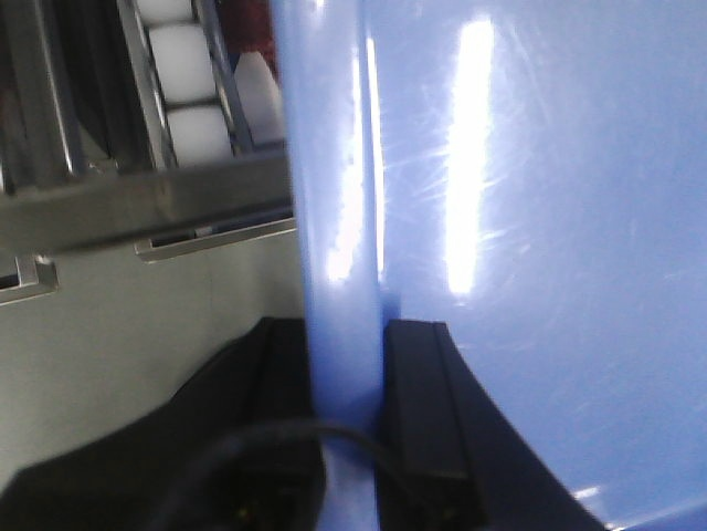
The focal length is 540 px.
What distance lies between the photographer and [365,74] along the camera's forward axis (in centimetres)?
8.7

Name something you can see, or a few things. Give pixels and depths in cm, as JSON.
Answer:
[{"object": "rack", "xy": [167, 206], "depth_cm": 25.6}, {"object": "blue tray", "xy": [530, 221], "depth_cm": 13.6}]

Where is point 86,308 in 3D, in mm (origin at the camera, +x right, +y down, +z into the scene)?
(-448, 118, 968)

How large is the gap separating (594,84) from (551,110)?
1.2 centimetres

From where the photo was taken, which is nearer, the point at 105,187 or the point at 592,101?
the point at 592,101

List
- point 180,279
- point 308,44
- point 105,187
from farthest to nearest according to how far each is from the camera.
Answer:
point 180,279
point 105,187
point 308,44

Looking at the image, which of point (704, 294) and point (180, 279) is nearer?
point (704, 294)

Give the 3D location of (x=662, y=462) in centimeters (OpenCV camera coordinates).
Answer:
(10.8, 7.5, 18.5)

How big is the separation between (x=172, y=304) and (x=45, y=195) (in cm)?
80.8

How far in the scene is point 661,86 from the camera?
5.43 inches

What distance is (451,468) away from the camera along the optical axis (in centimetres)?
6.7

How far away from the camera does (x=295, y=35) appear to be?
0.085m

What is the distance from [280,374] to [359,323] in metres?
0.016

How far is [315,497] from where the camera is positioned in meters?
0.077

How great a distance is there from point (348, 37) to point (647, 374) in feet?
0.472

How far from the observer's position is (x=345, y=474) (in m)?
0.096

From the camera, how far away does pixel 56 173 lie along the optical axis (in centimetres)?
26.0

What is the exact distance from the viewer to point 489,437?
7.4 centimetres
